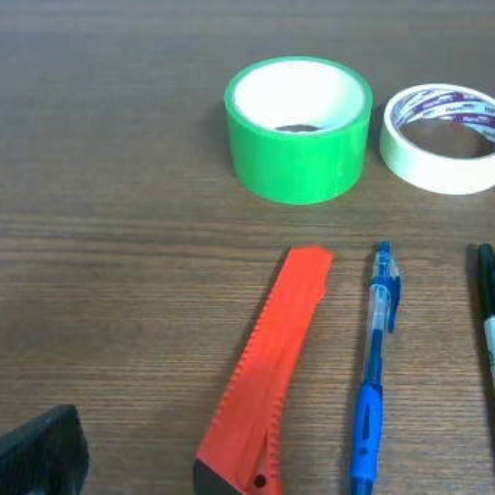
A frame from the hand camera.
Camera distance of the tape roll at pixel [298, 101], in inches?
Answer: 13.0 in
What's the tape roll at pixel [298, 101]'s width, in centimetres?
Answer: 8.1 cm
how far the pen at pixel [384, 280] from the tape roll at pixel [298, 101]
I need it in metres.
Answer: 0.154 m
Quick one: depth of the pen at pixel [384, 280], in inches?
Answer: 9.8 in
